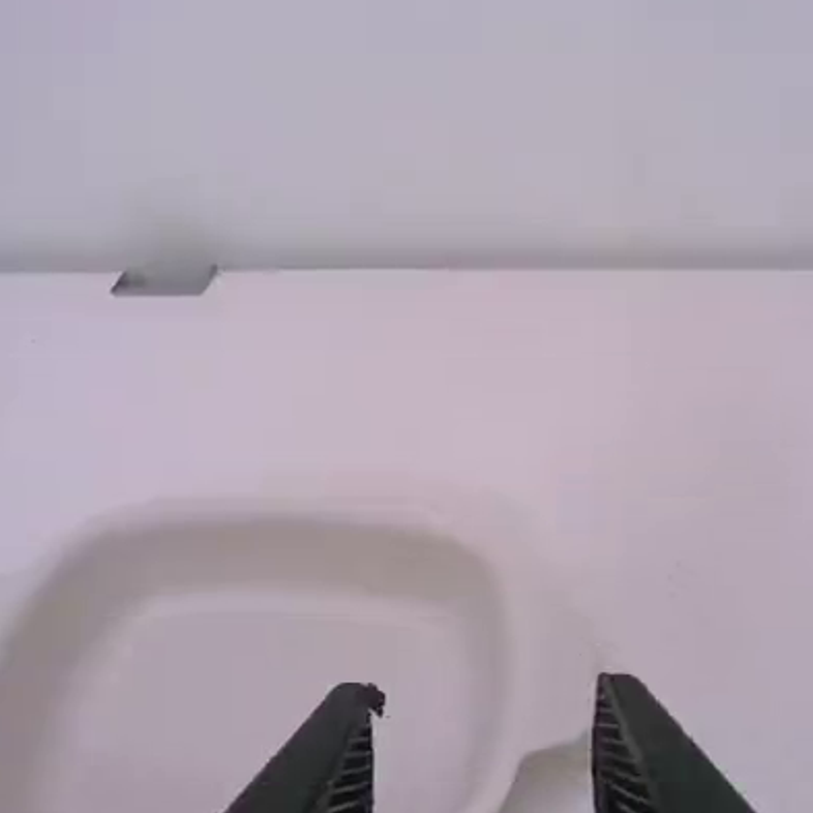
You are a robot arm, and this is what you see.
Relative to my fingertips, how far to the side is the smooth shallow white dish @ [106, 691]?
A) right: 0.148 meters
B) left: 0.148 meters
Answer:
B
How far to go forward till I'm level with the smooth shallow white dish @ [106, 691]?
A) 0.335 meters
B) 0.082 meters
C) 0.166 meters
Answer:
C
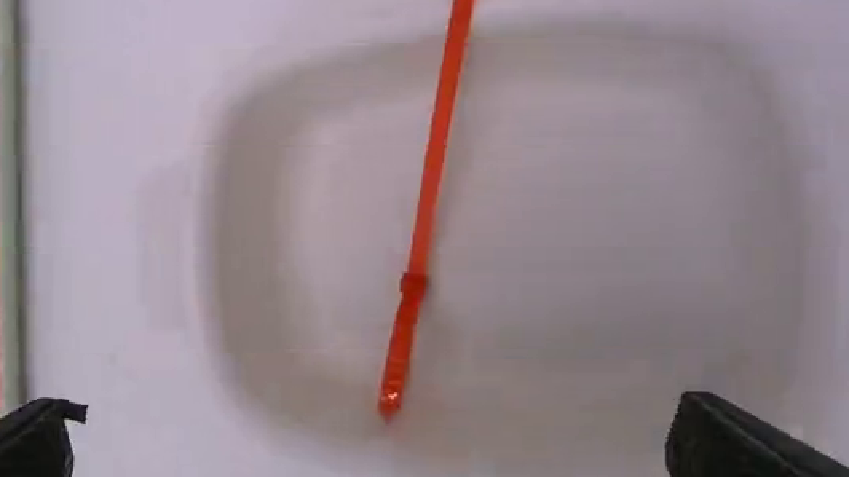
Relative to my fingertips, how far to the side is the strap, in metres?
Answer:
right: 0.016 meters
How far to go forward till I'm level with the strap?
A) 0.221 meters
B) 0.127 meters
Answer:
B
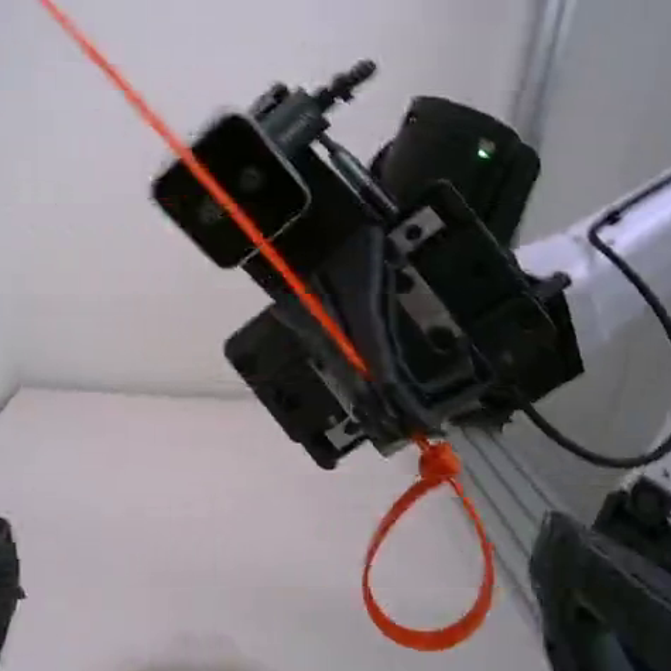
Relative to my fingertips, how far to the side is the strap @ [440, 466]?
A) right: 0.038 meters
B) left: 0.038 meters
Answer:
A
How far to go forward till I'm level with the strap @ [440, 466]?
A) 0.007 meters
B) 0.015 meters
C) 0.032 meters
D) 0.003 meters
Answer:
C
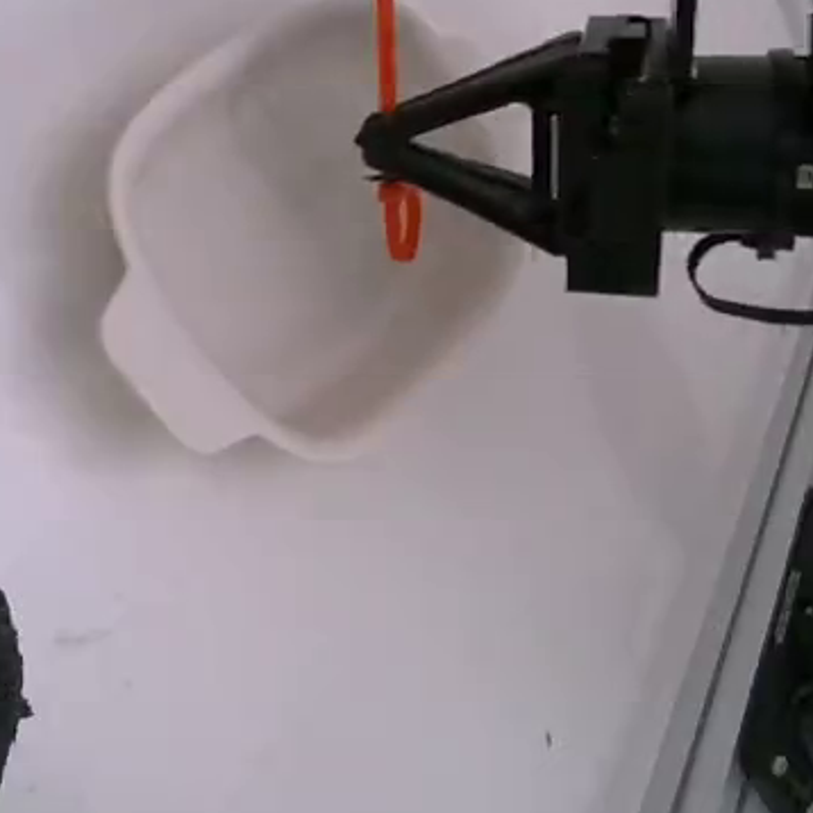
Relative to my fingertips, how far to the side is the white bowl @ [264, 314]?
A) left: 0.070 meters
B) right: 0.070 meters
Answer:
A
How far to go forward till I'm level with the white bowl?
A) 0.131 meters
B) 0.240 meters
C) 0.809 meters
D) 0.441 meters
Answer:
B
